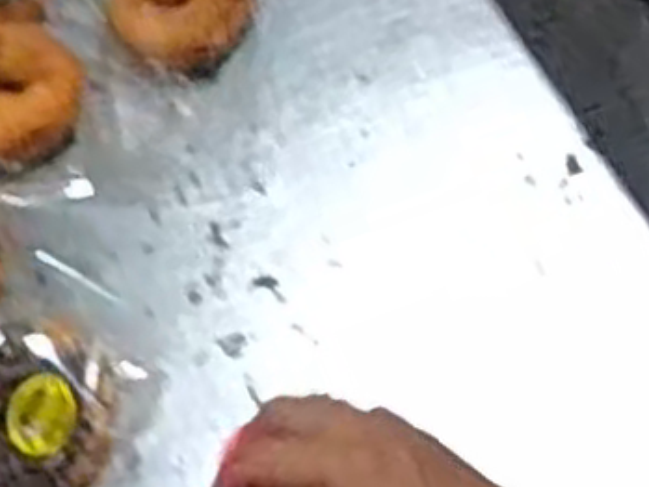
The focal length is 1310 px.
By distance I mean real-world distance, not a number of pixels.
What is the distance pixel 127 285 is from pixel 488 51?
27.4 centimetres

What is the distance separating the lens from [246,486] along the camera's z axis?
1.661ft

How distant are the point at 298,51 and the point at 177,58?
8.0 centimetres

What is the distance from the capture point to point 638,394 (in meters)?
0.753

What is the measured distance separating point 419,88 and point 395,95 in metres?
0.016

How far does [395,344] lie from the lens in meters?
0.768

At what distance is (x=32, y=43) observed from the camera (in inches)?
31.87

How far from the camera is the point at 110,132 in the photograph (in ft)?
2.609

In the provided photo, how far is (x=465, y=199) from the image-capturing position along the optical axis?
2.605 feet

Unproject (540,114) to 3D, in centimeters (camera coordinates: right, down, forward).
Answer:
(13.7, -8.2, 81.8)

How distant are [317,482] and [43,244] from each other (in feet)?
1.102

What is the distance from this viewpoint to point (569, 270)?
30.50 inches

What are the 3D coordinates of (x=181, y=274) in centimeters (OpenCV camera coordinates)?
(-8.3, 1.8, 77.5)

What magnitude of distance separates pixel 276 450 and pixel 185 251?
0.292 meters

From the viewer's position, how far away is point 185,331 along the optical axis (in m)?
0.758

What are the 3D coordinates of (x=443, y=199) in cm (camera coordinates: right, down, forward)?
(7.3, -2.7, 79.6)

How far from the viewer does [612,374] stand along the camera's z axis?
29.90 inches
